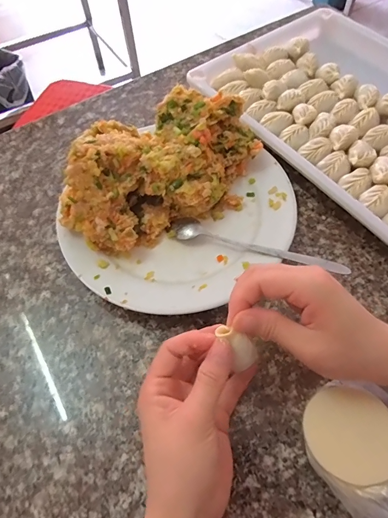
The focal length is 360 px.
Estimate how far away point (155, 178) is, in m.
0.32
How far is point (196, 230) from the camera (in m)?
0.35
